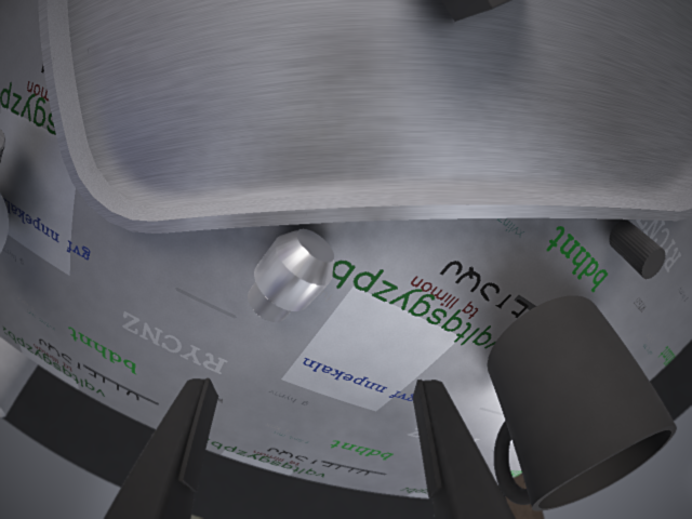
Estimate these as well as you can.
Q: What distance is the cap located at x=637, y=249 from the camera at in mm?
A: 108
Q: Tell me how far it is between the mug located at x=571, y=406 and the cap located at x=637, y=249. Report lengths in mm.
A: 72
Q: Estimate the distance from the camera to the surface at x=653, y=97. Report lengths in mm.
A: 87
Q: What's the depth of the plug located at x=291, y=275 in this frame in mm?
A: 108
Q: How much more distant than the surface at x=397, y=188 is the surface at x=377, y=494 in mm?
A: 2081
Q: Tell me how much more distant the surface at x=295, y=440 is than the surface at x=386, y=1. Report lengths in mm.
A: 132
